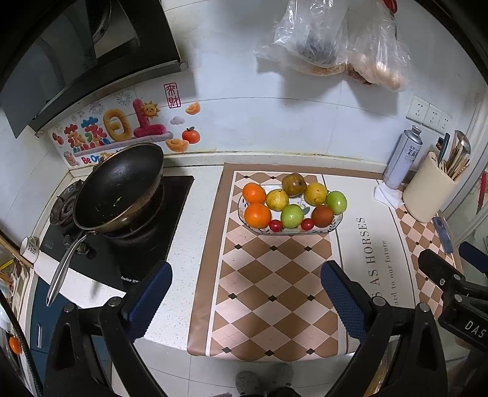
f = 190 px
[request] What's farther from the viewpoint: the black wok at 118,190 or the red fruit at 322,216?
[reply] black wok
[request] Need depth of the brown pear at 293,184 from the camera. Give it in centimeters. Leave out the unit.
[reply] 44
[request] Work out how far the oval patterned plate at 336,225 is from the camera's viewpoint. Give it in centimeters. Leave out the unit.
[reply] 42
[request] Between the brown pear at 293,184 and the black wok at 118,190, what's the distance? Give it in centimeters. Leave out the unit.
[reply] 51
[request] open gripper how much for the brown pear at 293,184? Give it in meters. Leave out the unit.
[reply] 0.06
